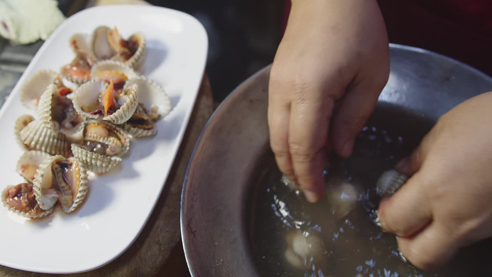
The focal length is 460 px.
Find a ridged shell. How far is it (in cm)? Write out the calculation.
Position in the image: (93, 96)
Endpoints: (73, 96), (136, 108)
Span in pixels = √((136 − 73)² + (108 − 96)²) = 64 px
Real span ≈ 5.0 cm
Depth = focal length × real span ÷ span in pixels = 460 × 5.0 ÷ 64 = 35.9 cm
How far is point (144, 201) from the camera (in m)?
0.345
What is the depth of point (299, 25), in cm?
31.8
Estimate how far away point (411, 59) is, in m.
0.362
